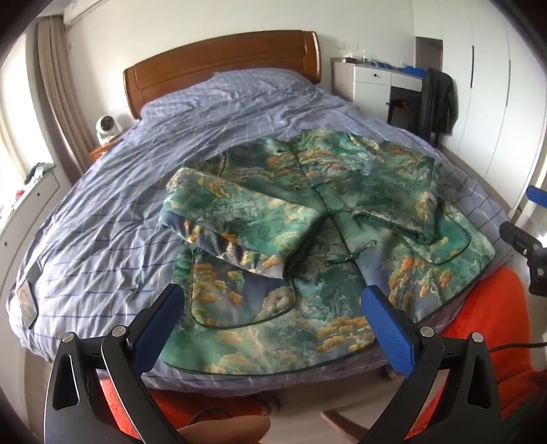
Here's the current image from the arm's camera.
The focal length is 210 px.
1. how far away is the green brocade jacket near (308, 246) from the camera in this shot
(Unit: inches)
12.2
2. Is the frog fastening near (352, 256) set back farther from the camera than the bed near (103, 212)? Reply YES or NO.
NO.
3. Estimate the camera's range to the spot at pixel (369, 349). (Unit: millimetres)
203
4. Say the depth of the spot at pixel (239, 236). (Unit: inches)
12.3
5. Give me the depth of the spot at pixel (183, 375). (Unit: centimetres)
19.9
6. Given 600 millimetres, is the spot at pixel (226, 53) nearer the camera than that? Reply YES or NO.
NO.
